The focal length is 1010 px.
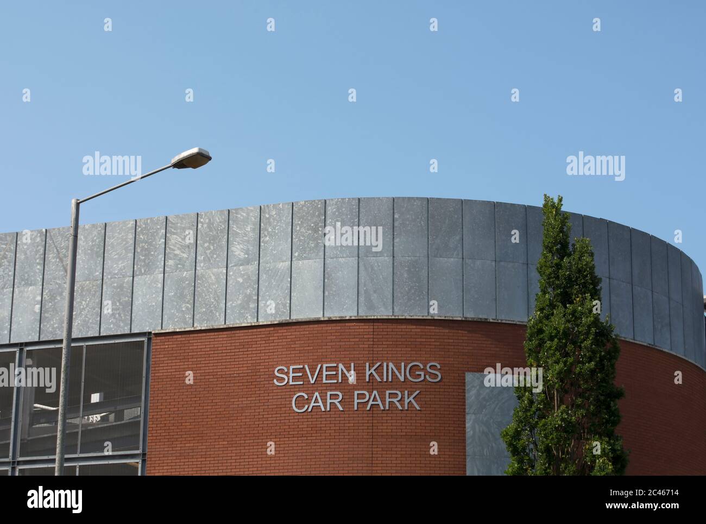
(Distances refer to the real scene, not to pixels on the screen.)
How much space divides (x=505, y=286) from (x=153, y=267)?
372 inches

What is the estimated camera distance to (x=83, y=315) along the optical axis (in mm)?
27578

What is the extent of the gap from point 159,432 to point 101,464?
72.9 inches

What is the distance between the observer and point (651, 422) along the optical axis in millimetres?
27625

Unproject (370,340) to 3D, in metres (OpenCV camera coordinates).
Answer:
(0.44, 1.97, 25.19)

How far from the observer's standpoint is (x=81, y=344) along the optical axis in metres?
27.4

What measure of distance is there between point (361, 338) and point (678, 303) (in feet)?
33.4

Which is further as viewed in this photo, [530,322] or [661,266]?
[661,266]

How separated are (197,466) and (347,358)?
4753 millimetres

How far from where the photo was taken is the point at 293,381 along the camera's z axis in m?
25.3

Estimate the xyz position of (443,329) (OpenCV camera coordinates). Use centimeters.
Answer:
(229, 172, 2542)

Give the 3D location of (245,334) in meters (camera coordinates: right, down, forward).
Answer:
(-2.78, 1.87, 26.09)

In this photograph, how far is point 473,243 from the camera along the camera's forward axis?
1031 inches

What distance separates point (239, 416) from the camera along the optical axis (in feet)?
83.9

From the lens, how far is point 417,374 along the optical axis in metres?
25.1

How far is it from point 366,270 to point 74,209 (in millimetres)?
8651

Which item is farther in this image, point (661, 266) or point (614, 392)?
point (661, 266)

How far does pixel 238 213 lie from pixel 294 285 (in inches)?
105

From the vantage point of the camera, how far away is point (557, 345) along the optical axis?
76.2ft

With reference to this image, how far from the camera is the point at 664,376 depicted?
93.1 ft
